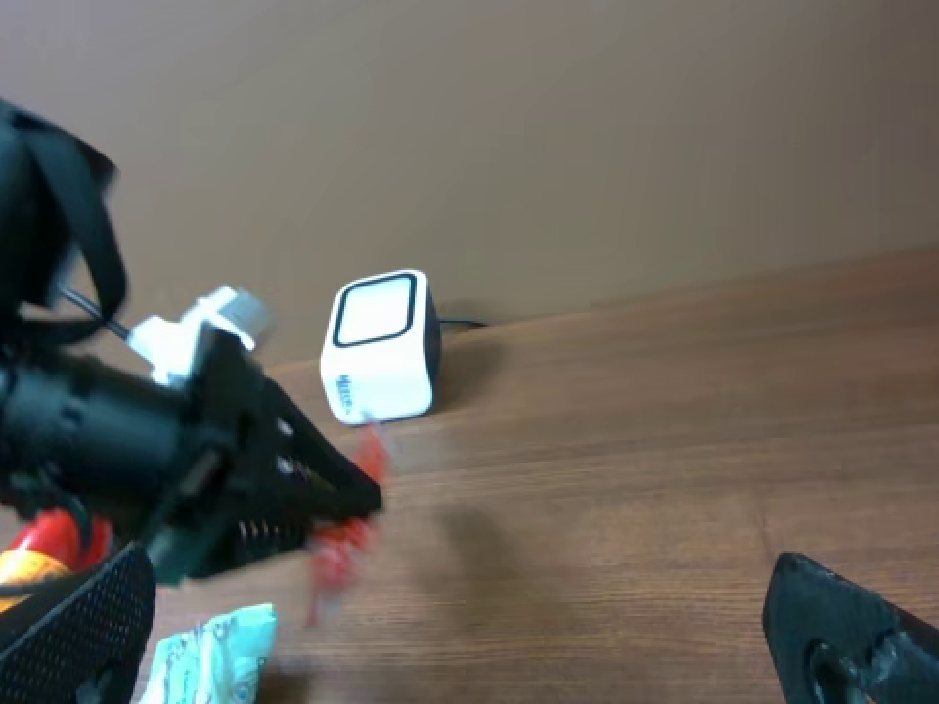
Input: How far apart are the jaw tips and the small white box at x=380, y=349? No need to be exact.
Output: ~416 mm
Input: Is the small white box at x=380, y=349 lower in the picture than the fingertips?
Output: no
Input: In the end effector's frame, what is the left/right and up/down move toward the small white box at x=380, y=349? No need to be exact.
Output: left: 66 mm, down: 138 mm
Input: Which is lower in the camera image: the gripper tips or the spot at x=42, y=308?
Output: the gripper tips
